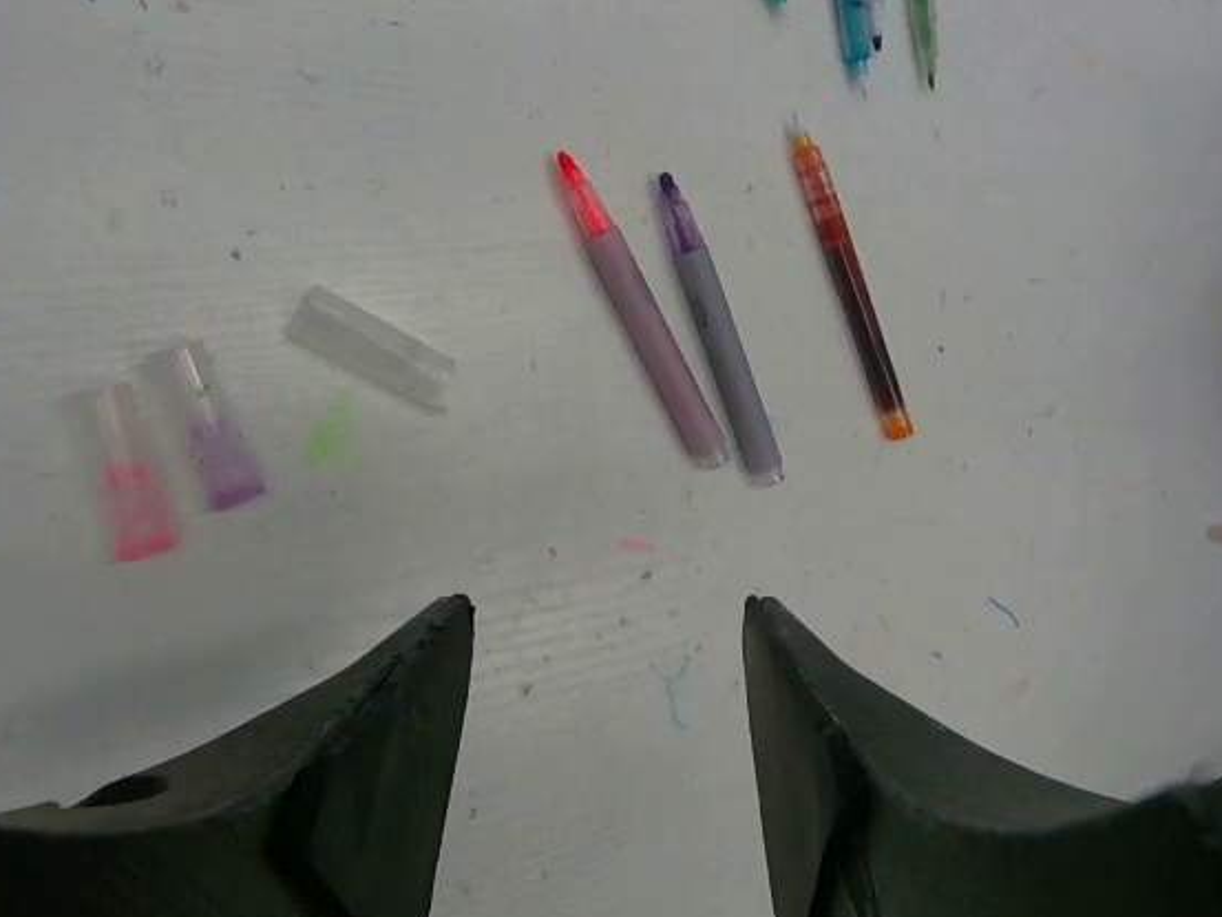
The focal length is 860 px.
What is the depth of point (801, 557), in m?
0.30
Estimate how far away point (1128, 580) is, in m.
0.41
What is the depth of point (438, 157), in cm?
23.3
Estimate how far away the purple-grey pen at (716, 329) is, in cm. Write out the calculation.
True size ≈ 10.6 cm
Endpoints: (663, 173), (770, 485)
Apparent size = sqrt((770 - 663)^2 + (485 - 173)^2) = 330 px
Distance from the camera = focal length * true size / apparent size = 860 * 10.6 / 330 = 27.6 cm
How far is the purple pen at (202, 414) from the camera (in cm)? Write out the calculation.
True size ≈ 3.9 cm
Endpoints: (171, 348), (243, 502)
Apparent size = sqrt((243 - 171)^2 + (502 - 348)^2) = 170 px
Distance from the camera = focal length * true size / apparent size = 860 * 3.9 / 170 = 19.7 cm
